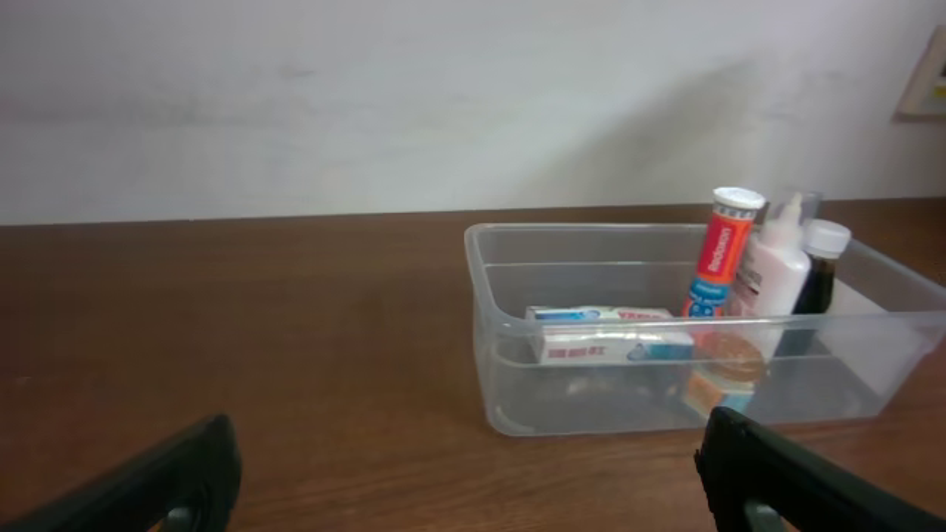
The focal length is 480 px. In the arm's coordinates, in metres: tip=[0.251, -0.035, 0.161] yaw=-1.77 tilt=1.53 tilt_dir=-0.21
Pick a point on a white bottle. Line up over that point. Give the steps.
White bottle: pixel (776, 263)
Going straight down, the gripper lands: below the picture
Offset right in the picture ≈ 0.231 m
Offset up in the picture ≈ 0.242 m
Picture right, in the arm's axes = (cos(yaw), sin(yaw)) = (cos(-1.77), sin(-1.77)) = (-0.198, -0.980)
Picture up, in the arm's axes = (-sin(yaw), cos(yaw)) = (0.980, -0.198)
Move = offset right * picture right + offset up * picture up = 0.231 * (-0.198, -0.980) + 0.242 * (0.980, -0.198) = (0.191, -0.274) m
Goal = tip + move = (0.251, -0.035) + (0.191, -0.274) = (0.442, -0.309) m
Distance to move = sqrt(0.191^2 + (-0.274)^2) = 0.334 m
Already lined up (within 0.02 m)? 0.334 >= 0.02, so no
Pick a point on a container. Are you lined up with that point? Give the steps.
Container: pixel (540, 265)
Going straight down, the gripper lands: below the picture
Offset right in the picture ≈ 0.062 m
Offset up in the picture ≈ 0.271 m
Picture right, in the arm's axes = (cos(yaw), sin(yaw)) = (cos(-1.77), sin(-1.77)) = (-0.198, -0.980)
Picture up, in the arm's axes = (-sin(yaw), cos(yaw)) = (0.980, -0.198)
Move = offset right * picture right + offset up * picture up = 0.062 * (-0.198, -0.980) + 0.271 * (0.980, -0.198) = (0.253, -0.114) m
Goal = tip + move = (0.251, -0.035) + (0.253, -0.114) = (0.504, -0.149) m
Distance to move = sqrt(0.253^2 + (-0.114)^2) = 0.277 m
Lined up (within 0.02 m)? 0.277 >= 0.02, so no
